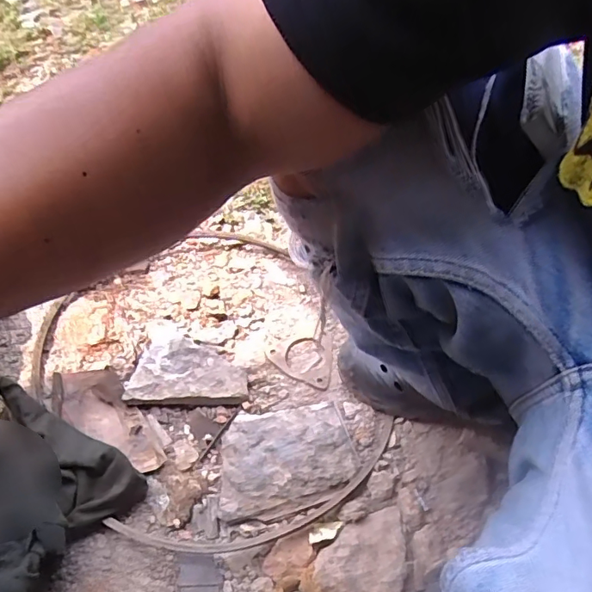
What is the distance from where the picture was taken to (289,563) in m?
0.514

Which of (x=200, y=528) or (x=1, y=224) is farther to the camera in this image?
(x=200, y=528)

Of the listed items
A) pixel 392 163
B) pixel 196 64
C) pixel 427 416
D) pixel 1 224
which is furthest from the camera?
pixel 427 416

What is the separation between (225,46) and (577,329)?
22.7 cm

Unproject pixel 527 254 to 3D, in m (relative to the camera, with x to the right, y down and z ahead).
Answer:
(0.125, -0.022, 0.276)

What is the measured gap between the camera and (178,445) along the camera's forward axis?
60.7cm

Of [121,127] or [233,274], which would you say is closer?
[121,127]

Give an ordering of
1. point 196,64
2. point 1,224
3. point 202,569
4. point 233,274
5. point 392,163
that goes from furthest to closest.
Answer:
point 233,274
point 202,569
point 392,163
point 196,64
point 1,224

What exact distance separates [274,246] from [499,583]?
655 millimetres

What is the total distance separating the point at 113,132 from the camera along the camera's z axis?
224 millimetres

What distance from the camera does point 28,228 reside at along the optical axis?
8.38 inches

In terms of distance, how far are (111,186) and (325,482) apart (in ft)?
1.446

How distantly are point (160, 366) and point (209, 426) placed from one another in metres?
0.097

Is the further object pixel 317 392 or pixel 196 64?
pixel 317 392

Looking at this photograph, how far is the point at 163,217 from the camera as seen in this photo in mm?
263

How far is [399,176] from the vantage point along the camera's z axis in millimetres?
273

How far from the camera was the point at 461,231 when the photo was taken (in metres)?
0.282

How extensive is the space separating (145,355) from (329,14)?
52.3 centimetres

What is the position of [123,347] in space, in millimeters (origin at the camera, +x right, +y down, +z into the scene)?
(-227, 70, 667)

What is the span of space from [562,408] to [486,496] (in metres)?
0.334

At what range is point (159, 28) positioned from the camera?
240 millimetres

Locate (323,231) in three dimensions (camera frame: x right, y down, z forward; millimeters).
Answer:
(18, -40, 329)

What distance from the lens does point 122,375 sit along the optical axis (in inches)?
25.43
